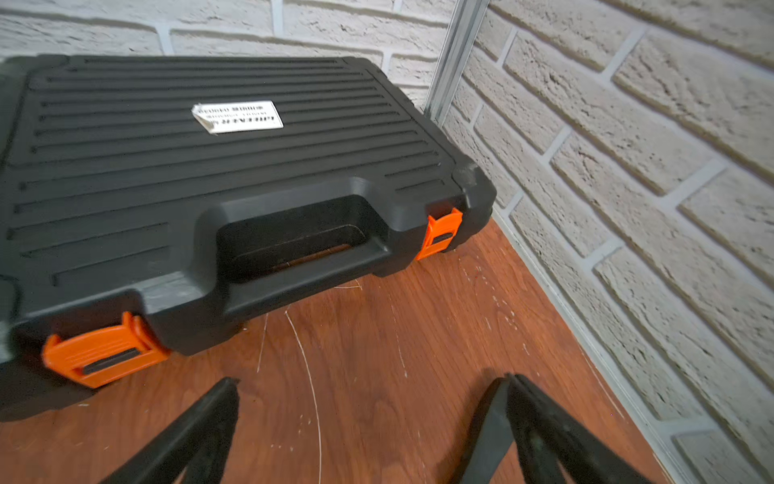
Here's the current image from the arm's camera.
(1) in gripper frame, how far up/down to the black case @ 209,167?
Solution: up by 4.7 cm
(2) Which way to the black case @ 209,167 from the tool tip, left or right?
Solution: left
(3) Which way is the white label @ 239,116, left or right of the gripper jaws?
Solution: left
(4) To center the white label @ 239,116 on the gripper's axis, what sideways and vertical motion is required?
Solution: left by 10.6 cm, up by 7.2 cm
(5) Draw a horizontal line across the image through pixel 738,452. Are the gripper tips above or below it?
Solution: above
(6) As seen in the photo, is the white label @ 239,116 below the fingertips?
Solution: no
